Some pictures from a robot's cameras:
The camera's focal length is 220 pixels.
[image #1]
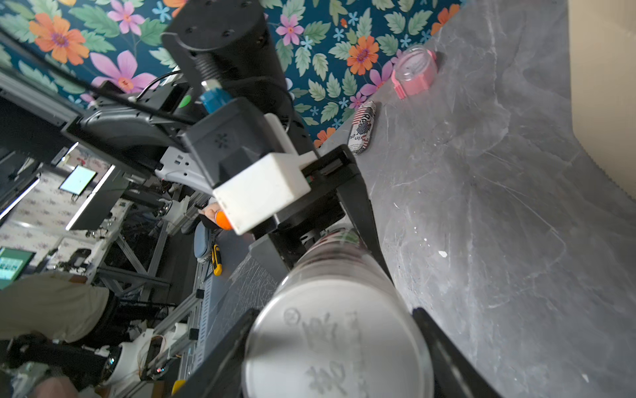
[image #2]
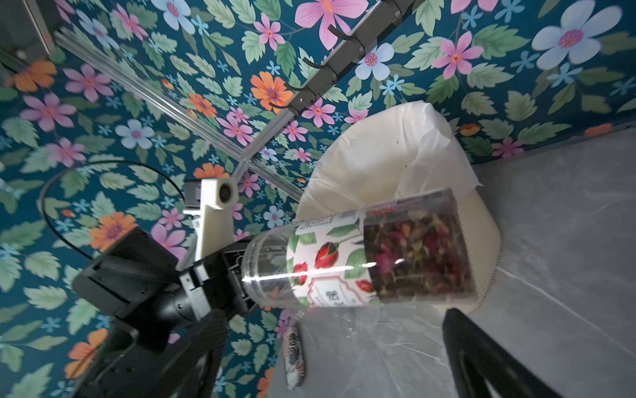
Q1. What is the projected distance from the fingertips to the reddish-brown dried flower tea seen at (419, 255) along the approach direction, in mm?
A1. Approx. 33 millimetres

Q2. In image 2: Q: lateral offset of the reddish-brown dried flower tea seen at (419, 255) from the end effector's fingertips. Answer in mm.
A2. Right by 49 millimetres

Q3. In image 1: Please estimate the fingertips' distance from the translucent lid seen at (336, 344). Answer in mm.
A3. Approx. 26 millimetres

